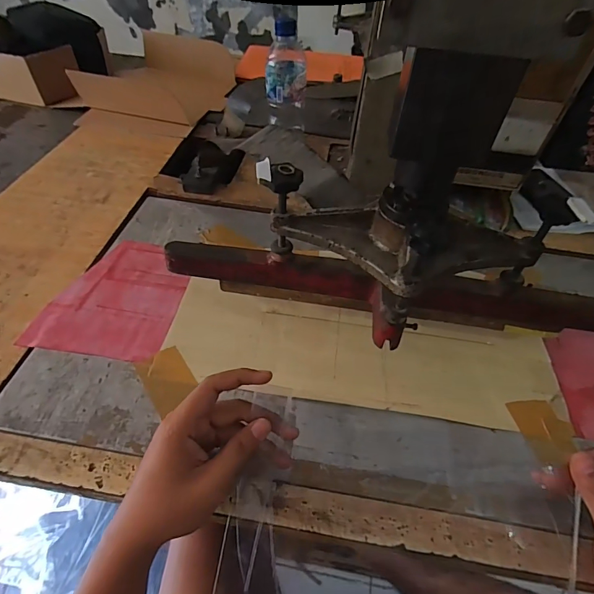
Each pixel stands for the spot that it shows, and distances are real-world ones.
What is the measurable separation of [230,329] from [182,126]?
1.767 ft

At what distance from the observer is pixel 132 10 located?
1.548 m

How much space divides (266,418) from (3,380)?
29.6 centimetres

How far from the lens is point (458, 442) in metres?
0.385

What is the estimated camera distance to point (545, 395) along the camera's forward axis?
1.398ft

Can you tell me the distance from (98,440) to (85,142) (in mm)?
618

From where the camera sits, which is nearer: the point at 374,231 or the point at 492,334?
the point at 374,231

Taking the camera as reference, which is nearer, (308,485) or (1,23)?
(308,485)

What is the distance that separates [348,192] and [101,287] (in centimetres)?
33.4

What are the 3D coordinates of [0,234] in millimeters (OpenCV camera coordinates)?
(-428, -91, 557)

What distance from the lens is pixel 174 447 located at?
291mm

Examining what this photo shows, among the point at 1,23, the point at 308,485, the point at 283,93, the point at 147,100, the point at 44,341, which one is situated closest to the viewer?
the point at 308,485

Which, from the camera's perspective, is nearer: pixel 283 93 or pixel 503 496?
pixel 503 496

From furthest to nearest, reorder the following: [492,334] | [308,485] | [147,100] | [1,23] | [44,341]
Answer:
[1,23], [147,100], [492,334], [44,341], [308,485]

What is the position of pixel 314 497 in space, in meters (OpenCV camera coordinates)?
(0.016, 0.181, 0.348)

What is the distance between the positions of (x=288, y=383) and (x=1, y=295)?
1.231 ft

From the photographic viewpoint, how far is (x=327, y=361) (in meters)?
0.440

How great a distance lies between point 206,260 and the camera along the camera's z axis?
16.68 inches

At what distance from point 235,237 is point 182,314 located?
166 mm

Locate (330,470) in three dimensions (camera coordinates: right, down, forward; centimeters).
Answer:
(3.1, 16.1, 35.9)

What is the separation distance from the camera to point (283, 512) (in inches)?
13.35

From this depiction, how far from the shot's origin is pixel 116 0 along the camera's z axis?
5.048ft

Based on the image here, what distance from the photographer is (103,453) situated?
36.2cm
